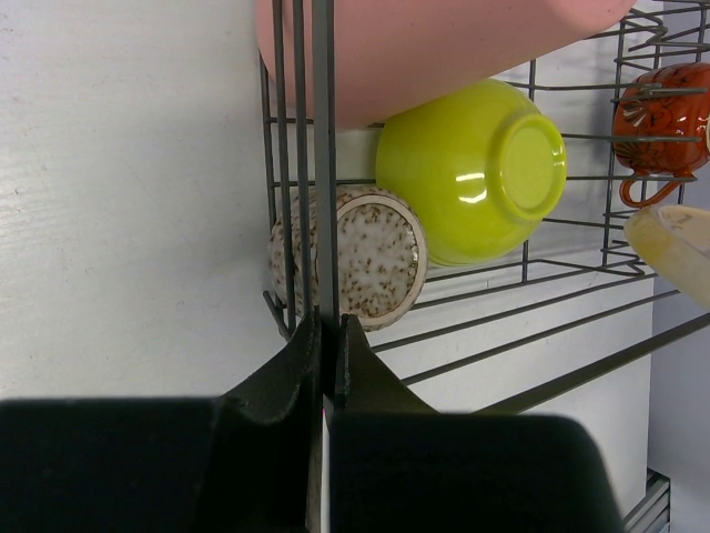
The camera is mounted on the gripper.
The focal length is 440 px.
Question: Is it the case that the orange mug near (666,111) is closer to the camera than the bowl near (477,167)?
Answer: no

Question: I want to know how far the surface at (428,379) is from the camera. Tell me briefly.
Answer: I'd say 31.5 cm.

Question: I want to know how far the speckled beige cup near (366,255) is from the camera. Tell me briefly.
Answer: Its depth is about 19.5 cm.

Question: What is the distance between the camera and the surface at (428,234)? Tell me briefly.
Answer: Estimated at 22.6 cm.

